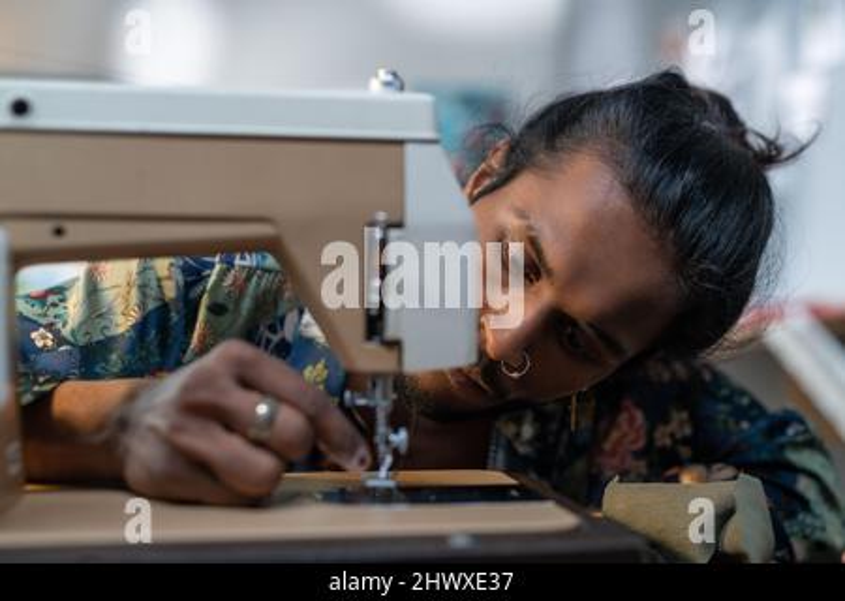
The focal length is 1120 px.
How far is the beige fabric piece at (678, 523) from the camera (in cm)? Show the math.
Edges: (601, 511), (771, 511)
Physical size ≈ 14.4 cm
Size in the image = 771 - 601 = 170 px
Distance = focal length * physical size / size in the image = 1120 * 14.4 / 170 = 94.9 cm
